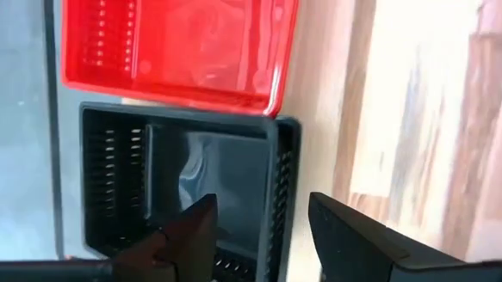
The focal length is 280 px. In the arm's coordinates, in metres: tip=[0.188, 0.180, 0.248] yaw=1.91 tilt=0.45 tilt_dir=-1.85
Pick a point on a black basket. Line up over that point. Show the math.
Black basket: at (137, 140)
Spot straight below the gripper: (321, 153)
Gap right in the picture ≈ -0.137 m
Gap up in the picture ≈ 0.022 m
Picture right, in the arm's axes = (cos(yaw), sin(yaw)) = (cos(1.91), sin(1.91)) = (-0.333, 0.943)
Picture up, in the arm's axes = (-sin(yaw), cos(yaw)) = (-0.943, -0.333)
Move = gap right · picture right + gap up · picture up = -0.137 · (-0.333, 0.943) + 0.022 · (-0.943, -0.333) = (0.025, -0.137) m
Target = tip + move = (0.188, 0.180) + (0.025, -0.137) = (0.213, 0.043) m
Length of the move = √(0.025² + (-0.137)²) = 0.139 m
Lined up to begin with (within 0.02 m)? 0.139 ≥ 0.02, so no
